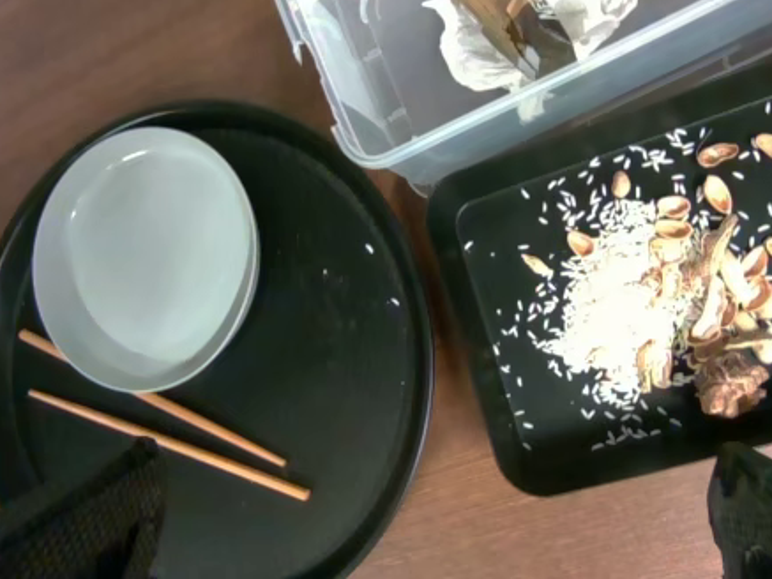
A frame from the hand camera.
### how far in front of the tool tip is the thin wooden chopstick at <83, 412>, along the approach
1: 115.8 cm 2: 55.3 cm 3: 26.4 cm
3

### Quick one: fingertip distance to the bowl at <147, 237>?
1: 39.4 cm 2: 68.8 cm
1

### Do you need to move left to be aligned with the thin wooden chopstick at <83, 412>?
1: Yes 2: No
1

